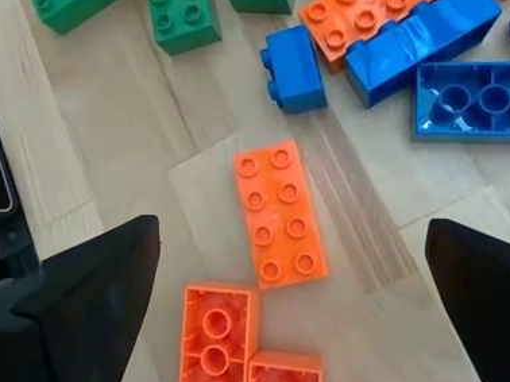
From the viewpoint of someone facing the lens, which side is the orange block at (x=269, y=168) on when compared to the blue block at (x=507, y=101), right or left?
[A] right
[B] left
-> A
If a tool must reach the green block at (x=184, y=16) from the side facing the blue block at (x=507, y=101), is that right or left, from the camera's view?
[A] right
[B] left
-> A
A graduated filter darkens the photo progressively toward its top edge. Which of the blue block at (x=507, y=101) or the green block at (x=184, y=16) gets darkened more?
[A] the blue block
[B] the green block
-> B
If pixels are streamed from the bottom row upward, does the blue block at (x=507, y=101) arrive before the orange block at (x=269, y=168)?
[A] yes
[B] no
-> B
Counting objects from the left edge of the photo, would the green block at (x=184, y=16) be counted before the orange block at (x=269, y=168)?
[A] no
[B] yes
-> B
